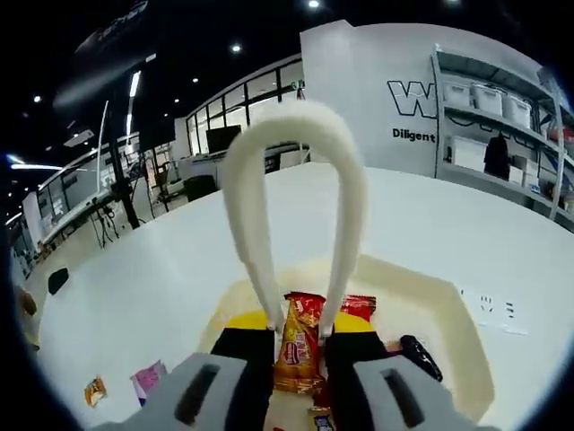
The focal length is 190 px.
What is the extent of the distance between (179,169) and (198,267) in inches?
164.99

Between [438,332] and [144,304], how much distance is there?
0.309 m

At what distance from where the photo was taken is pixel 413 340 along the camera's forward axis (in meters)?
0.096

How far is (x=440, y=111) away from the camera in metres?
1.040

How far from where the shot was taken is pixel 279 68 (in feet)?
8.444

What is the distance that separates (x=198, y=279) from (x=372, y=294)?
0.200m

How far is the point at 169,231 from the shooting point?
342 mm

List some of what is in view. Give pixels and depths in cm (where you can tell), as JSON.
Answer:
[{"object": "small orange-brown sachet", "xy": [93, 391]}, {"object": "orange-and-red snack packet", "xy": [297, 346], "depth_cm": 10.3}, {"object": "dark purple-black packet", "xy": [420, 357], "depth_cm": 8.1}, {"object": "pink-purple sachet", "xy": [147, 378]}, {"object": "red wrapper", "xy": [359, 307], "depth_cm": 13.4}, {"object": "white round tabletop", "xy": [134, 296]}]

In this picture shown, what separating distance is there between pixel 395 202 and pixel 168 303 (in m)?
0.443

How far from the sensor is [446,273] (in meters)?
0.169

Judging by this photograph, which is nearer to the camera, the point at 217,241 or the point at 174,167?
the point at 217,241

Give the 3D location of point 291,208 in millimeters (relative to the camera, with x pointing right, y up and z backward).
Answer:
(-12, 36, -384)

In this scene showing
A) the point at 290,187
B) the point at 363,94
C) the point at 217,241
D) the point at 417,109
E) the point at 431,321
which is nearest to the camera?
the point at 431,321

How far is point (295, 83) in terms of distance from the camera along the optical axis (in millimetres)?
2595

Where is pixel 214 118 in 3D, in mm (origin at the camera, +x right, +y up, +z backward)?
(-2202, 2854, -4083)

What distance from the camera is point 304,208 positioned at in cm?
37.8

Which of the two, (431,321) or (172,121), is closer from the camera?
(431,321)

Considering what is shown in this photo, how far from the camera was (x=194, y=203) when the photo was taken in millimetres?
500
